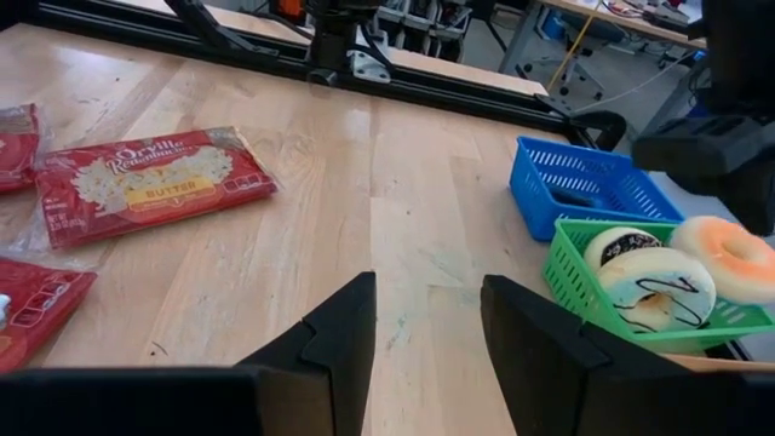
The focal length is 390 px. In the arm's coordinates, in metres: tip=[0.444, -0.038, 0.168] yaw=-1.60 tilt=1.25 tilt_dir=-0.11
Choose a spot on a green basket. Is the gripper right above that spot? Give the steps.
Green basket: pixel (741, 319)
Spot straight below the gripper: below the image
Offset right in the image ≈ 0.310 m
Offset up in the image ≈ 0.122 m
Image right, in the arm's axes = (cos(yaw), sin(yaw)) = (cos(-1.60), sin(-1.60)) = (-0.029, -1.000)
Image up, in the arm's axes = (-sin(yaw), cos(yaw)) = (1.000, -0.029)
Move = offset right × image right + offset up × image up = 0.310 × (-0.029, -1.000) + 0.122 × (1.000, -0.029) = (0.113, -0.314) m
Target = tip + move = (0.444, -0.038) + (0.113, -0.314) = (0.557, -0.352) m
Distance to move = √(0.113² + (-0.314)²) = 0.334 m
Lined up (within 0.02 m)? 0.334 ≥ 0.02, so no
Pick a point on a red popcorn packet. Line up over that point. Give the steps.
Red popcorn packet: pixel (125, 187)
Spot straight below the gripper: below the image
Offset right in the image ≈ -0.187 m
Offset up in the image ≈ 0.171 m
Image right, in the arm's axes = (cos(yaw), sin(yaw)) = (cos(-1.60), sin(-1.60)) = (-0.029, -1.000)
Image up, in the arm's axes = (-sin(yaw), cos(yaw)) = (1.000, -0.029)
Move = offset right × image right + offset up × image up = -0.187 × (-0.029, -1.000) + 0.171 × (1.000, -0.029) = (0.176, 0.182) m
Target = tip + move = (0.444, -0.038) + (0.176, 0.182) = (0.620, 0.144) m
Distance to move = √(0.176² + 0.182²) = 0.253 m
Lined up to begin with (within 0.02 m)? 0.253 ≥ 0.02, so no
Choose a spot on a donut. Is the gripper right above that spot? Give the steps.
Donut: pixel (655, 280)
Spot straight below the gripper: below the image
Offset right in the image ≈ 0.199 m
Offset up in the image ≈ 0.112 m
Image right, in the arm's axes = (cos(yaw), sin(yaw)) = (cos(-1.60), sin(-1.60)) = (-0.029, -1.000)
Image up, in the arm's axes = (-sin(yaw), cos(yaw)) = (1.000, -0.029)
Move = offset right × image right + offset up × image up = 0.199 × (-0.029, -1.000) + 0.112 × (1.000, -0.029) = (0.106, -0.202) m
Target = tip + move = (0.444, -0.038) + (0.106, -0.202) = (0.550, -0.240) m
Distance to move = √(0.106² + (-0.202)²) = 0.228 m
Lined up (within 0.02 m)? 0.228 ≥ 0.02, so no
